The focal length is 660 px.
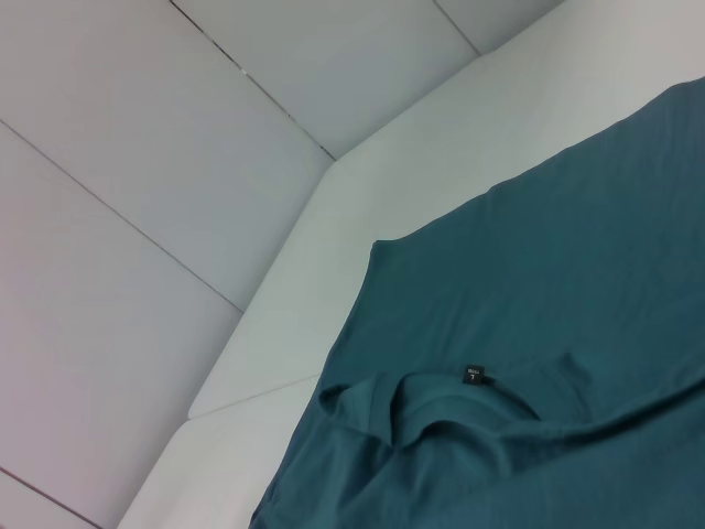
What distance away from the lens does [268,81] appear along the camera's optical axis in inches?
49.00

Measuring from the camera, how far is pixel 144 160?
3.601 ft

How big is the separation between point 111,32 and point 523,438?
3.248 ft

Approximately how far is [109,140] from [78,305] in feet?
0.900

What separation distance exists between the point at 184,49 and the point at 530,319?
91.8cm

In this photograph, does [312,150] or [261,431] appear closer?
[261,431]

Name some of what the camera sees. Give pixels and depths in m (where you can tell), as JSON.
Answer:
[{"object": "black label", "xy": [474, 376]}, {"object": "shirt", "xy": [573, 310], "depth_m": 0.470}, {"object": "grey panelled wall", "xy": [133, 165], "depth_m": 1.083}]

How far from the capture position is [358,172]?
3.772 feet

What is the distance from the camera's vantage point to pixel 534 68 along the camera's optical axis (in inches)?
32.86

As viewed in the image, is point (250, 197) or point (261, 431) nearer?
point (261, 431)

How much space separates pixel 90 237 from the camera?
3.324 ft

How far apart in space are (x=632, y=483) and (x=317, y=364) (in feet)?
1.439

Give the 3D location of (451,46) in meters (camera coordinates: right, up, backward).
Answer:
(0.143, 0.343, -1.046)

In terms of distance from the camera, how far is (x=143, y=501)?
2.856 ft

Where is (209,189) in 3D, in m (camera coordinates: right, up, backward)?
(-0.258, 0.135, -1.157)

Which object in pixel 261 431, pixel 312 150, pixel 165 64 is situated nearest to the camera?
pixel 261 431

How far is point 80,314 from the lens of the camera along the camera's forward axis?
97.2 cm

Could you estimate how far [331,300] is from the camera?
84.1 centimetres
